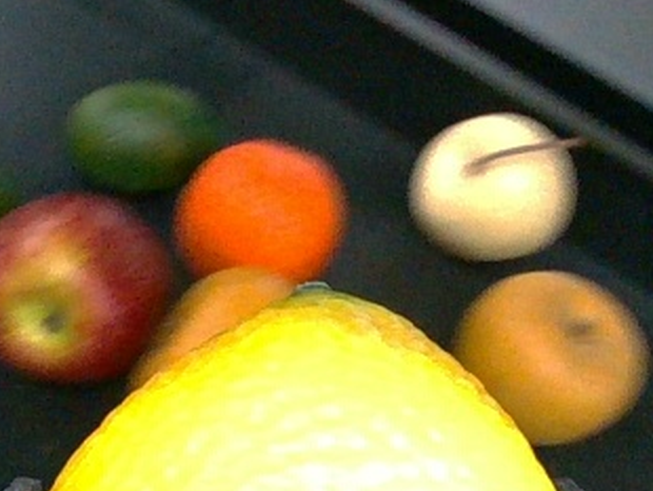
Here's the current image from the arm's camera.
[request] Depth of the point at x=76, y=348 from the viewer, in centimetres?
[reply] 33.4
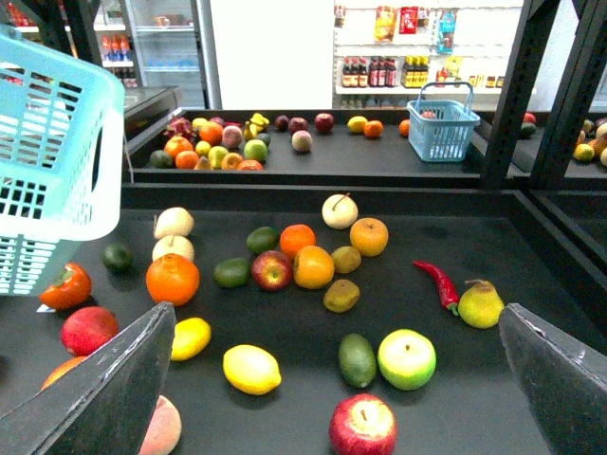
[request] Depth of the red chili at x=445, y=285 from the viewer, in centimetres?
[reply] 73.1
